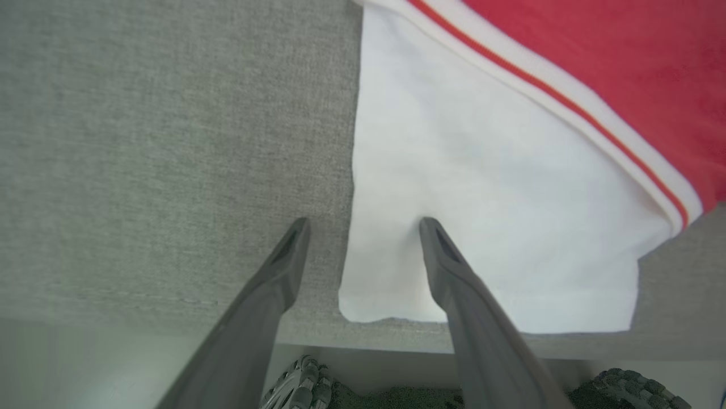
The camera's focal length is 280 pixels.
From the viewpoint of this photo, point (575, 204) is eleven centimetres away.
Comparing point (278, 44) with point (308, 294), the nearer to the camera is point (278, 44).
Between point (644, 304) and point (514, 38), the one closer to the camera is point (514, 38).
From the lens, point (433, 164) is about ten centimetres away.
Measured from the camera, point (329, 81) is nine centimetres away.
